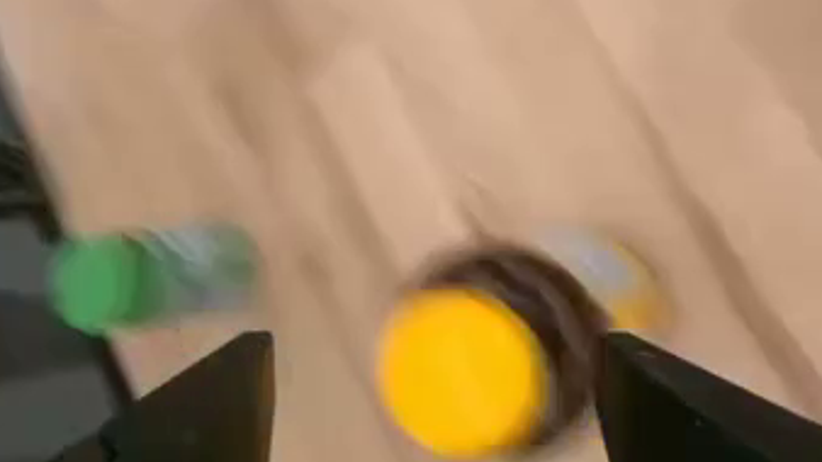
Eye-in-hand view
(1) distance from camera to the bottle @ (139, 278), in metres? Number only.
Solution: 0.36
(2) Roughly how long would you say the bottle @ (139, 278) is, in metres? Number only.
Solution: 0.11
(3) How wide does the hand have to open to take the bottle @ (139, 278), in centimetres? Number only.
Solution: 4
